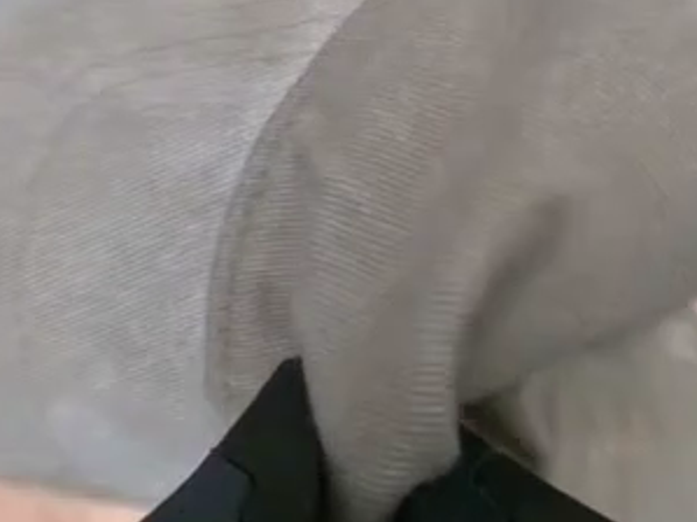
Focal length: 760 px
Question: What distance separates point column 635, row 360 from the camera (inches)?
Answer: 5.4 inches

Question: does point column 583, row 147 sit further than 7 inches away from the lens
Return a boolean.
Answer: false

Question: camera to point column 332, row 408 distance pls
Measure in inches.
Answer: 3.3 inches

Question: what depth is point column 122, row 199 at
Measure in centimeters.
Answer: 12.5 centimeters

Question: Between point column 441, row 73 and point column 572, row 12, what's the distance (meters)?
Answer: 0.026 meters

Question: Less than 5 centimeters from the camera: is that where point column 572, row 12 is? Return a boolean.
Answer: false

